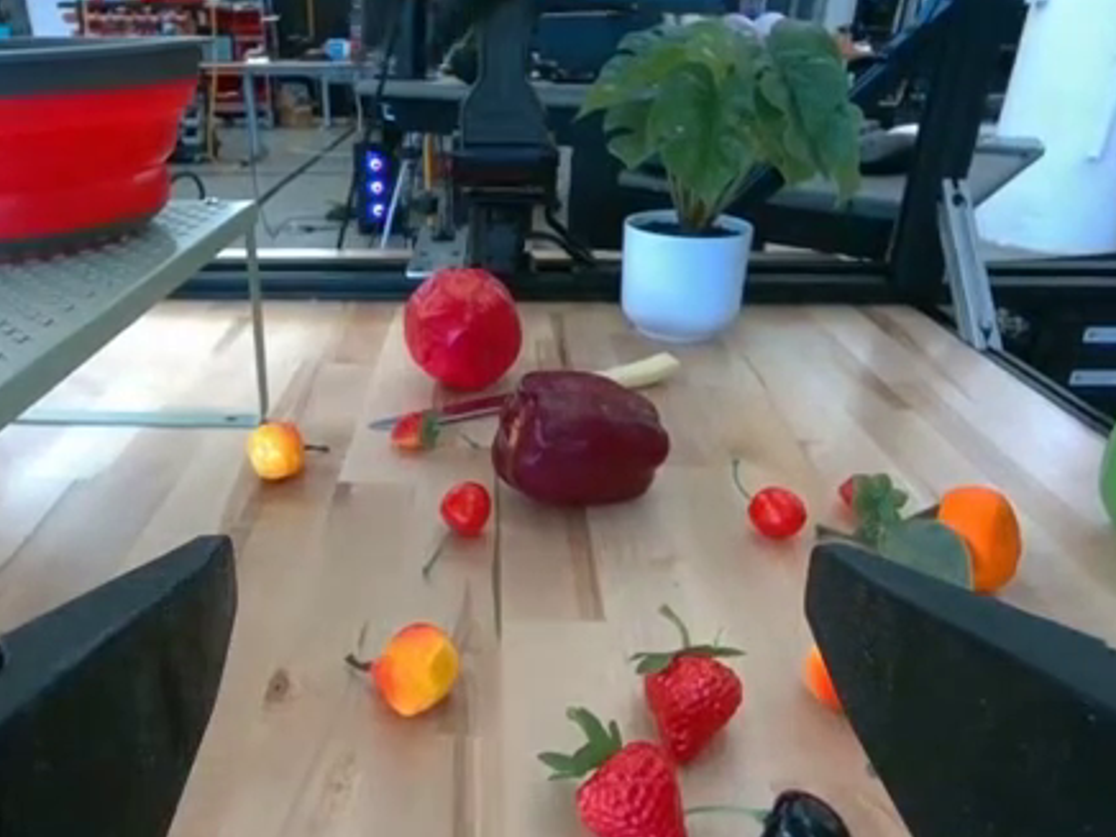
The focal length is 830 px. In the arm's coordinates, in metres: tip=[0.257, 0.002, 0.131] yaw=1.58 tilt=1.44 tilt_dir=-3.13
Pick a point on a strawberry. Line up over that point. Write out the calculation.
Strawberry: at (628, 797)
Where the gripper would land: below the image
Gap right in the image ≈ 0.040 m
Gap up in the image ≈ 0.074 m
Image right, in the arm's axes = (cos(yaw), sin(yaw)) = (cos(1.58), sin(1.58)) = (-0.009, 1.000)
Image up, in the arm's axes = (-sin(yaw), cos(yaw)) = (-1.000, -0.009)
Move = gap right * image right + gap up * image up = 0.040 * (-0.009, 1.000) + 0.074 * (-1.000, -0.009) = (-0.074, 0.039) m
Target = tip + move = (0.257, 0.002) + (-0.074, 0.039) = (0.183, 0.041) m
Distance to move = sqrt((-0.074)^2 + 0.039^2) = 0.084 m
Lined up to begin with (within 0.02 m)? 0.084 >= 0.02, so no
